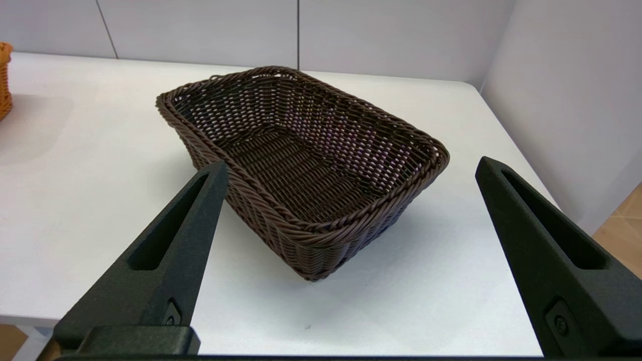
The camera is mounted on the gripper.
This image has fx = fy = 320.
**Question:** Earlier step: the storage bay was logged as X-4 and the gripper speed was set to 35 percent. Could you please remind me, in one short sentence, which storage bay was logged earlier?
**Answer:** The storage bay logged earlier was X-4.

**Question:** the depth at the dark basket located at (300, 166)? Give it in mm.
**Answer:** about 405 mm

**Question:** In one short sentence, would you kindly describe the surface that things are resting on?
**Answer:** Things are resting on a smooth white tabletop.

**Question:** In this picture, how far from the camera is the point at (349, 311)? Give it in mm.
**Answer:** about 265 mm

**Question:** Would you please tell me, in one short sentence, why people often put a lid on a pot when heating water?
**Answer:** A lid keeps the heat in so the water boils sooner.

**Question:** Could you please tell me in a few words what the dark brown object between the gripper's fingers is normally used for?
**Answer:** Holding or storing items

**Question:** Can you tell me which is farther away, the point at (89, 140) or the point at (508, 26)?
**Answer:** the point at (508, 26)

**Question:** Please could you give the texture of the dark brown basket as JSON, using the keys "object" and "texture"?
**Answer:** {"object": "dark brown basket", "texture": "woven"}

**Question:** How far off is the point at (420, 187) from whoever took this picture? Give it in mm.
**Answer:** about 267 mm

